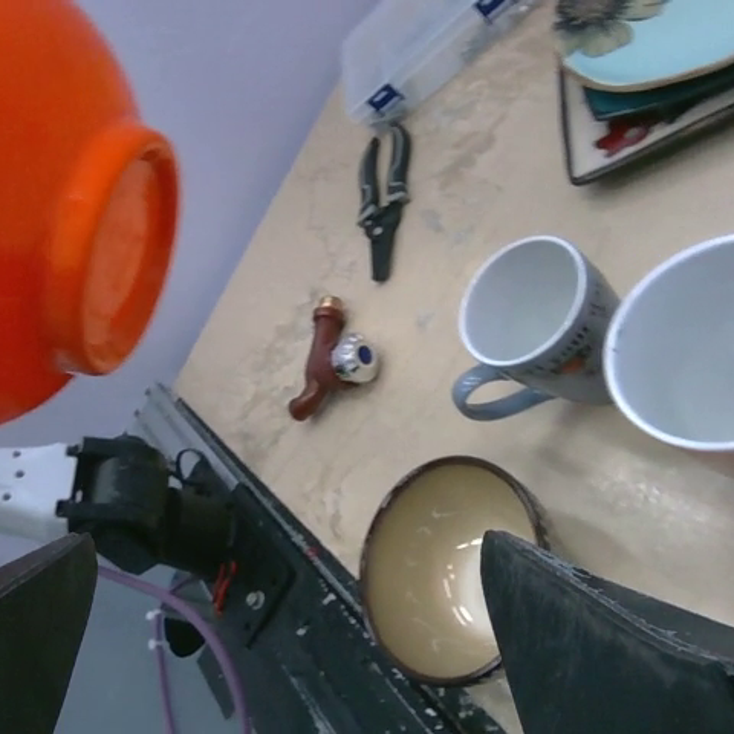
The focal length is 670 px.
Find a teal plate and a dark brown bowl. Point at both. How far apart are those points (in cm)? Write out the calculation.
Teal plate: at (639, 45), depth ≈ 39.2 cm
Dark brown bowl: at (459, 497), depth ≈ 36.4 cm
Offset in the image plane ≈ 28.9 cm
Depth offset = 39.2 - 36.4 = 2.8 cm
Distance = √(offset in the image plane² + depth offset²) = √(28.9² + 2.8²) = 29.0 cm
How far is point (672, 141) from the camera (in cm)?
36.8
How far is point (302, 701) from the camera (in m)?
0.44
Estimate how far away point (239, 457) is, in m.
0.62
